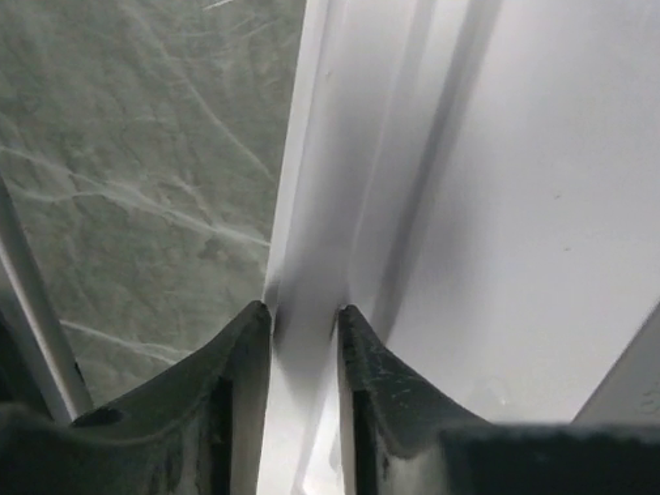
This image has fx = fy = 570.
Q: Compared with point (472, 380), is point (130, 73) closer to the camera?
A: Yes
Q: What's farther from the viewpoint: point (643, 71) or point (192, 460)? Tell me briefly.
A: It would be point (643, 71).
Q: What distance separates point (248, 328) from the camera? Use inches. Tell me briefly.
A: Around 4.7 in.
Q: I want to know how far point (135, 54) is from the camera. Use inches. Tell me briefly.
A: The camera is 5.0 in from point (135, 54).
Q: How far is point (412, 34) from where the picture was taken? Use inches. Tell me briefly.
A: About 4.4 in.
